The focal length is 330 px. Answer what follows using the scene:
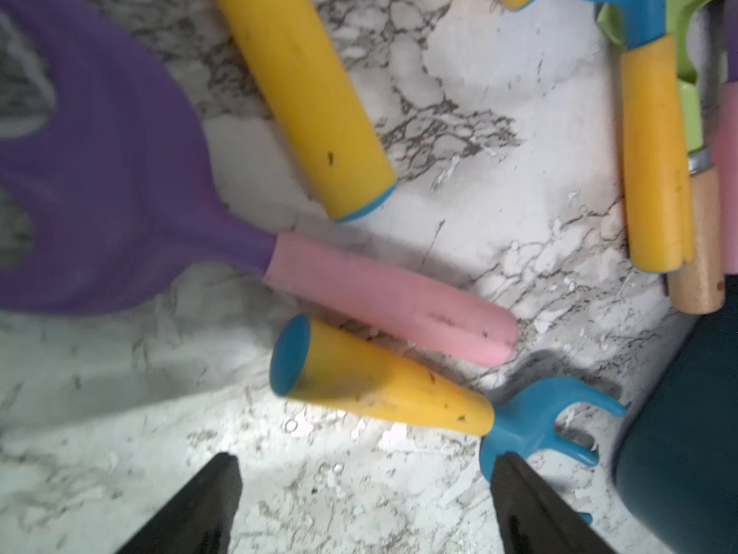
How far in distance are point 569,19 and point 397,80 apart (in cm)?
8.3

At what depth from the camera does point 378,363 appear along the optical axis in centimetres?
11.1

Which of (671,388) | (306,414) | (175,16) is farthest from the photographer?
(671,388)

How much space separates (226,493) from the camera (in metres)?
0.086

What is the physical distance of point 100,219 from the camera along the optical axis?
0.078 meters

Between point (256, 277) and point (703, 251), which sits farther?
point (703, 251)

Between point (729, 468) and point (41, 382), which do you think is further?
point (729, 468)

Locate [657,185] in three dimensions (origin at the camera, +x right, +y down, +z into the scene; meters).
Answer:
(0.128, -0.038, 0.151)

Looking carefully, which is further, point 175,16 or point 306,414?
point 306,414

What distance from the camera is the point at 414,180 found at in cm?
12.6

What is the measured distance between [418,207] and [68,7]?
10.4 cm

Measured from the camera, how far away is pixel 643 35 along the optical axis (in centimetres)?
13.6

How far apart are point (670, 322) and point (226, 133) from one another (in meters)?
0.272

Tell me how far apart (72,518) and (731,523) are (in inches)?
11.17

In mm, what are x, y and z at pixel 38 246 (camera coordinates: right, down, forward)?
(-80, -7, 77)

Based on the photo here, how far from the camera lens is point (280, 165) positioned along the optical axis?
10.6 cm

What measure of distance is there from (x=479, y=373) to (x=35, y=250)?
0.539 ft

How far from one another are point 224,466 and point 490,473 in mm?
137

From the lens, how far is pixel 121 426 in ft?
0.334

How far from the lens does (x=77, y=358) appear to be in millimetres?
94

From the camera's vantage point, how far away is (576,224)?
0.540 ft

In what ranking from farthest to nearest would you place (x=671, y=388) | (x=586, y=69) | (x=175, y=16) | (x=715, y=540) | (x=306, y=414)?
(x=671, y=388) → (x=715, y=540) → (x=586, y=69) → (x=306, y=414) → (x=175, y=16)

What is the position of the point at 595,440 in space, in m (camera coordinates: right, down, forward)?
(0.142, 0.096, 0.210)
